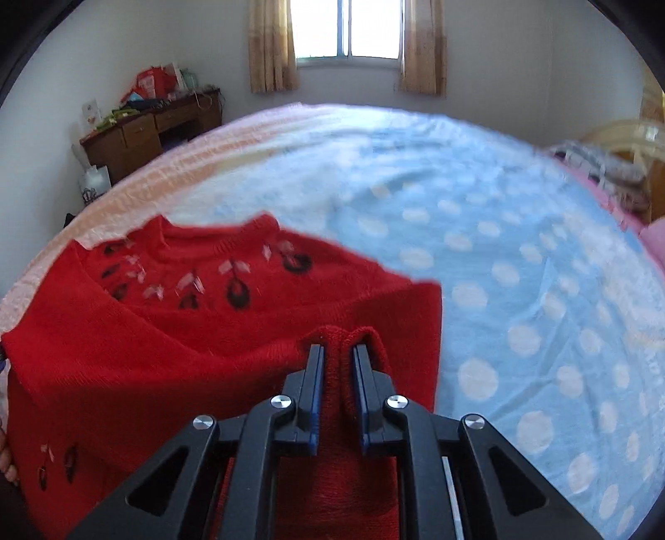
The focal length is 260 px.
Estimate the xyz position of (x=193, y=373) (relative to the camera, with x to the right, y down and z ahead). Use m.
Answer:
(-0.071, 0.044, 0.110)

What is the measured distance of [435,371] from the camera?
120mm

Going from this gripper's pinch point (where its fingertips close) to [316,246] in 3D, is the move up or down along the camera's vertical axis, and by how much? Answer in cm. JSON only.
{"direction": "up", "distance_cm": 6.8}

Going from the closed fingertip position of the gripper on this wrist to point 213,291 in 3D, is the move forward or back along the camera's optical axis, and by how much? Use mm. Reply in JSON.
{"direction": "forward", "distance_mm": 43}

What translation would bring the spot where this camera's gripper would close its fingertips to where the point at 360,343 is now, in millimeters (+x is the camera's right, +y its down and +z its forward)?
(11, -11, -16)

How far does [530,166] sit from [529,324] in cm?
61.2

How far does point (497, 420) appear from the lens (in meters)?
0.108

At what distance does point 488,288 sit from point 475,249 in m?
0.051

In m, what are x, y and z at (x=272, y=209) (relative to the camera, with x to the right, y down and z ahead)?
(-0.066, -0.081, 0.256)

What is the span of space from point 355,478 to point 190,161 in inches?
20.45

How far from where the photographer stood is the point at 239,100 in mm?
1622

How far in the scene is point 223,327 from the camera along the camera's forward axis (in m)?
0.149

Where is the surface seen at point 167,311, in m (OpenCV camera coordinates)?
(-0.120, 0.018, 0.155)

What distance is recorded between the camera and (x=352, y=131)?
20.88 inches

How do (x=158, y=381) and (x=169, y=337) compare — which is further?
(x=169, y=337)

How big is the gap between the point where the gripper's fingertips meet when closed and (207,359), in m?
0.074

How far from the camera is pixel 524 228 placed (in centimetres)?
24.0

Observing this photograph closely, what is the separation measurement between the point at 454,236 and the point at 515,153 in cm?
68.7

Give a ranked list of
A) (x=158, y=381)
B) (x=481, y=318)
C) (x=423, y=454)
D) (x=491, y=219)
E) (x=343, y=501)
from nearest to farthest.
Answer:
(x=423, y=454) → (x=343, y=501) → (x=158, y=381) → (x=481, y=318) → (x=491, y=219)

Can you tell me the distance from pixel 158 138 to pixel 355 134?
151.2 centimetres

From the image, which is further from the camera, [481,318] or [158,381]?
[481,318]

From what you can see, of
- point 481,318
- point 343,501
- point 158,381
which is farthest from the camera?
point 481,318

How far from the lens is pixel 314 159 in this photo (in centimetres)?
36.8

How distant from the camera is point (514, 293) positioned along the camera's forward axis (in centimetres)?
17.4

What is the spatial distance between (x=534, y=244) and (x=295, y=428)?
11.55 inches

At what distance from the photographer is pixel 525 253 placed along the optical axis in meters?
0.209

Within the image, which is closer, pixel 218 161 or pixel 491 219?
pixel 491 219
